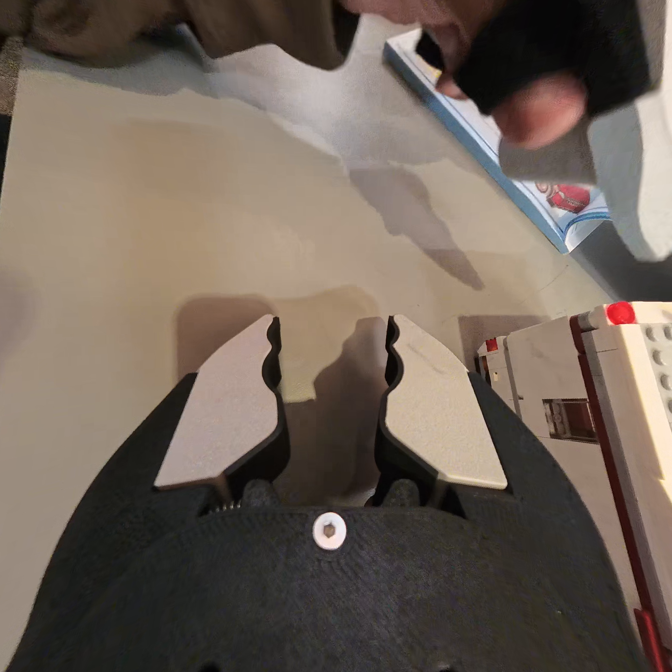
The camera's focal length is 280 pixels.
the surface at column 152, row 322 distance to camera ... 13.8 centimeters
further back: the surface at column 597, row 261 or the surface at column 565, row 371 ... the surface at column 597, row 261
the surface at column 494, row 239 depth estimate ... 18.8 centimeters
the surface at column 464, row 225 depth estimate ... 18.6 centimeters
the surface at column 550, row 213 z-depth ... 19.2 centimeters
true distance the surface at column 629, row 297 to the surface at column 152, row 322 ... 30.1 centimeters
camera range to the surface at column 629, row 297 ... 19.7 centimeters
